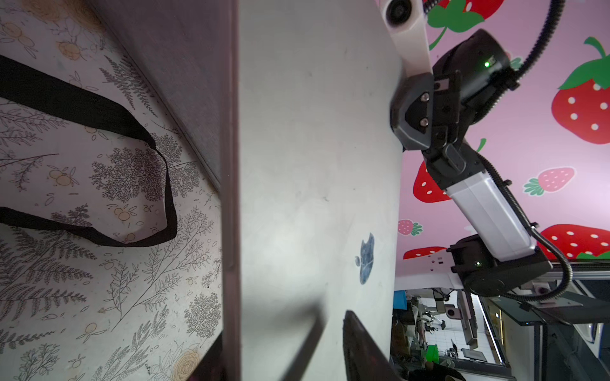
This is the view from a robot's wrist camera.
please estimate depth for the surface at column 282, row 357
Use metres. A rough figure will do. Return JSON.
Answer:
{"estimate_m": 0.07}
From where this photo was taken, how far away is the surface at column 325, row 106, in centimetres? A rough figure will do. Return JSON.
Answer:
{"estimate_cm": 8}
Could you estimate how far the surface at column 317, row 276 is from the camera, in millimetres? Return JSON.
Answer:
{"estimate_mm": 88}
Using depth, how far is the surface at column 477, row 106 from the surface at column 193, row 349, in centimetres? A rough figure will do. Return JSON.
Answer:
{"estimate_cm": 45}
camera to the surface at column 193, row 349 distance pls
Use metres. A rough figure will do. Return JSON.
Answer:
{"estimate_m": 0.28}
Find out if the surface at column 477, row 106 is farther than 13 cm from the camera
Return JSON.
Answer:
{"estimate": true}
